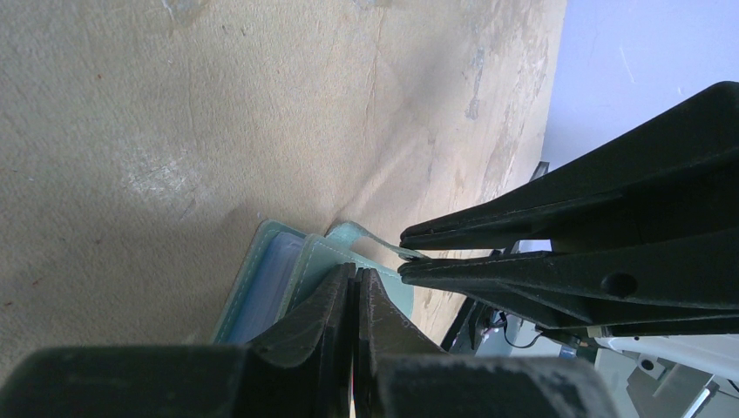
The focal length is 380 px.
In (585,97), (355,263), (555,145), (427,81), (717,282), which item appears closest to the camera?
(717,282)

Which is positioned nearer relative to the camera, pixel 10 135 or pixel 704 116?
pixel 10 135

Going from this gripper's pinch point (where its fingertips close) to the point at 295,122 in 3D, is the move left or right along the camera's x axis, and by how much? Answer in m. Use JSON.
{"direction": "left", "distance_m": 0.022}

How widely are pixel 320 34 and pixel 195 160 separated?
68 mm

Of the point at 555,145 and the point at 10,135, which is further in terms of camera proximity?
the point at 555,145

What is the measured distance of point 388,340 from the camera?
0.08 meters

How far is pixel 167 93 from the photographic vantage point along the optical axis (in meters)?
0.10

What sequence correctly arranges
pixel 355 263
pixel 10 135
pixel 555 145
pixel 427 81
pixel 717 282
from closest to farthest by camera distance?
1. pixel 10 135
2. pixel 717 282
3. pixel 355 263
4. pixel 427 81
5. pixel 555 145

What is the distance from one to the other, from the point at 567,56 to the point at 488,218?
0.58 meters

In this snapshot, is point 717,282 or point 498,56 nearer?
point 717,282

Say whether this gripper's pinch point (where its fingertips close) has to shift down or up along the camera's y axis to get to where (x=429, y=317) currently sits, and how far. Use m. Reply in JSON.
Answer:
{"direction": "down", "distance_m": 0.075}

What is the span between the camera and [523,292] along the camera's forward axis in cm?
14.7

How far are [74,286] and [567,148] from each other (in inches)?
29.41

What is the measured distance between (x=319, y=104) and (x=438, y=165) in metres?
0.14

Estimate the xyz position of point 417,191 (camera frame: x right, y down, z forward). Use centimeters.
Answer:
(3.0, -1.3, 25.5)

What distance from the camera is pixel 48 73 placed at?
0.08m

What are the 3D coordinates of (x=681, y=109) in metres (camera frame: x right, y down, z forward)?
(0.094, -0.031, 0.114)

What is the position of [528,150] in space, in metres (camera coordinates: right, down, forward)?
(0.226, -0.089, 0.548)

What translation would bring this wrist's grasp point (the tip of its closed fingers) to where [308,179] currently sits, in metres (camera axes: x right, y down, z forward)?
(-0.020, -0.037, 0.009)

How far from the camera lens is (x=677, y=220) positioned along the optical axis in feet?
0.39

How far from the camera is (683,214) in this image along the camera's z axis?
0.386 ft

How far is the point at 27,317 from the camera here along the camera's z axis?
0.284ft

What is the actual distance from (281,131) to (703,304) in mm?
139

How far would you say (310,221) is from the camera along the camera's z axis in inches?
6.51

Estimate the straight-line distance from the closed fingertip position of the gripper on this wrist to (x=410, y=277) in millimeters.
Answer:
24

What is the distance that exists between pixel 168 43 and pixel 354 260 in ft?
0.32

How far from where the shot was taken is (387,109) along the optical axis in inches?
7.67
